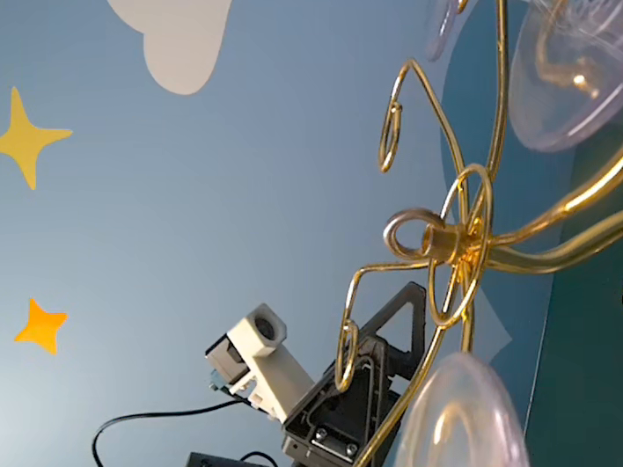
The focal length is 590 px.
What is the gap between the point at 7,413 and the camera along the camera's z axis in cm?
83.0

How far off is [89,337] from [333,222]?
320 mm

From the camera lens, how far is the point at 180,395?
2.748 feet

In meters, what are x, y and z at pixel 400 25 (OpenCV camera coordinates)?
(0.133, -0.282, 0.842)

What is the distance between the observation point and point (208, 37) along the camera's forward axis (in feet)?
2.732

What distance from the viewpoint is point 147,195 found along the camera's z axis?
0.833m

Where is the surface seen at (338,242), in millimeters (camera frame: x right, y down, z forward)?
(46, 9, 843)

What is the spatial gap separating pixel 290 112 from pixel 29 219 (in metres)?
0.328

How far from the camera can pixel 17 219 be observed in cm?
82.7

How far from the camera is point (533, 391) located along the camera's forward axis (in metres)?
0.781

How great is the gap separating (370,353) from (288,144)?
49.2cm

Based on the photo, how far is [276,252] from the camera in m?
0.839

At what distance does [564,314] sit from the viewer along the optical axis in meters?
0.733

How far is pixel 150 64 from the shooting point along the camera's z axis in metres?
0.830

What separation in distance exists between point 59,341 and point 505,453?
31.70 inches

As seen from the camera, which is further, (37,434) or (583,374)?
(37,434)

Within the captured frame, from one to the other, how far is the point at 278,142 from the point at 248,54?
4.53 inches

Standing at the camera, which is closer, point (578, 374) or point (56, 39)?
point (578, 374)

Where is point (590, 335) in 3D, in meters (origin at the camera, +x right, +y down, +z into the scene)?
(0.334, 0.115, 0.656)

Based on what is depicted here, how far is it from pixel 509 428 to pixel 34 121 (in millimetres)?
822

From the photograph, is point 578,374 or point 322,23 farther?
point 322,23
